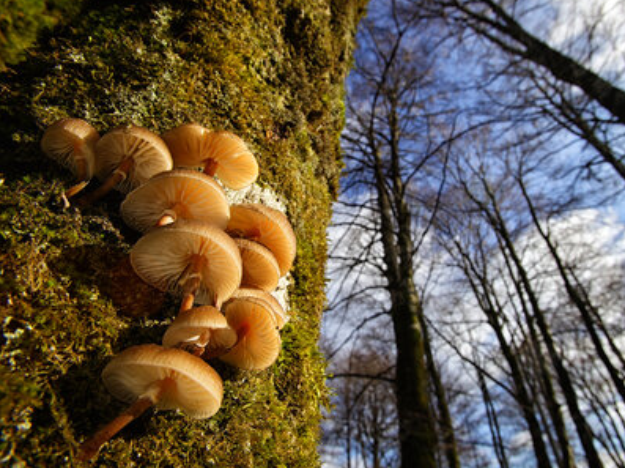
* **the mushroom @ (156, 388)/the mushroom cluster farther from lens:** the mushroom cluster
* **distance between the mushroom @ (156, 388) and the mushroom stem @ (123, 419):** 1.4 cm
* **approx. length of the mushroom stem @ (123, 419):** 3.9 cm
